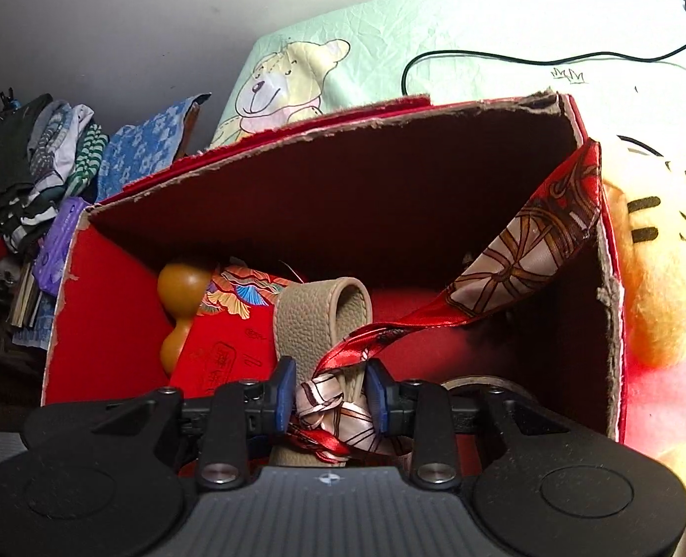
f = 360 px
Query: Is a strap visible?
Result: Yes
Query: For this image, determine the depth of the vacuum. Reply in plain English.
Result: I don't see any vacuum in this image.
